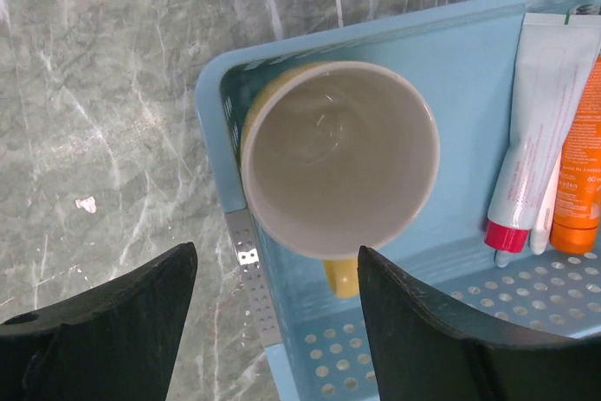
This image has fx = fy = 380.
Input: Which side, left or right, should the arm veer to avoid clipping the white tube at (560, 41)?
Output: left
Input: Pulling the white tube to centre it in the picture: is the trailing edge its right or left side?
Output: right
